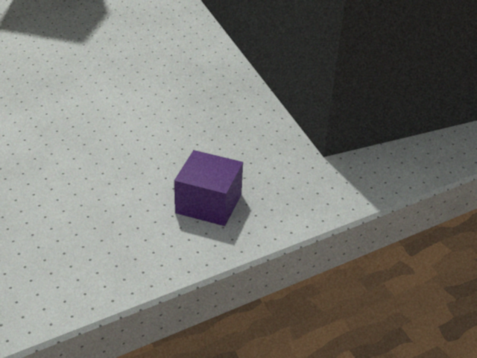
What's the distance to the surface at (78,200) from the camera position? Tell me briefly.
Maybe 387 mm.
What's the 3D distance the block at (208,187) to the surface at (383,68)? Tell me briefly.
Just about 117 mm.
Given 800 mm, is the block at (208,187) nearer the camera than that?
Yes
